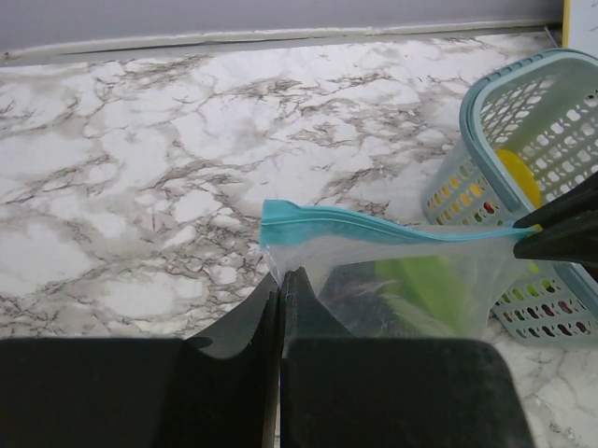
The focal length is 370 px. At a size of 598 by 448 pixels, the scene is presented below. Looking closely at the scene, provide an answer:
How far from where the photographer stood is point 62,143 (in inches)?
18.37

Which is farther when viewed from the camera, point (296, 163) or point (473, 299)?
point (296, 163)

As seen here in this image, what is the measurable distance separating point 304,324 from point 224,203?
0.390 m

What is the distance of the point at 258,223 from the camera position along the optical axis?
453 millimetres

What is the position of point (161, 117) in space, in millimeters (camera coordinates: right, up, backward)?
(-193, 153, -497)

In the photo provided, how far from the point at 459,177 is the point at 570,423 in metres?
0.305

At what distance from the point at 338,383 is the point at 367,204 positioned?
45.9cm

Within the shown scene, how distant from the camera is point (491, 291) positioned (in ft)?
0.823

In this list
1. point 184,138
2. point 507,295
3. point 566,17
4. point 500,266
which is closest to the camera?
point 500,266

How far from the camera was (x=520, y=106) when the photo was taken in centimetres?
41.9

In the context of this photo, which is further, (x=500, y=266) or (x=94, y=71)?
(x=94, y=71)

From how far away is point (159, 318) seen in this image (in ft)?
1.315

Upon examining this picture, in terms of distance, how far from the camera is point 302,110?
0.525m

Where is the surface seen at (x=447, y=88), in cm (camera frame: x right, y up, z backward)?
(22.7, 22.1, -57.1)

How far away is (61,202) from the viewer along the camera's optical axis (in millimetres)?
437

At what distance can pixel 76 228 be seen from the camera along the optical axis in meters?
0.428

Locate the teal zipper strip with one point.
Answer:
(373,224)

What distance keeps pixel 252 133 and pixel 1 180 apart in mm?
312
